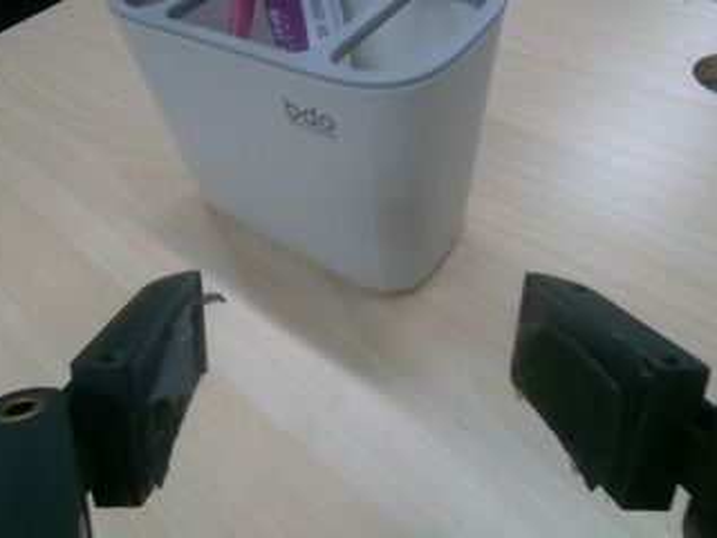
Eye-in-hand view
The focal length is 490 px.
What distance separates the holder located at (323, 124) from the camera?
Measured from the camera, the holder located at (323, 124) is 154 millimeters away.

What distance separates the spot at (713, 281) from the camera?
Measured from the camera, the spot at (713, 281) is 228 millimeters away.

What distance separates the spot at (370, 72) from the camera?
Measured from the camera, the spot at (370, 72) is 136 millimeters away.

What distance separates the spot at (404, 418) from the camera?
Measured from the camera, the spot at (404, 418) is 197 millimeters away.

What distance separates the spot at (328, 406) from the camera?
Measured from the camera, the spot at (328, 406) is 201 millimeters away.

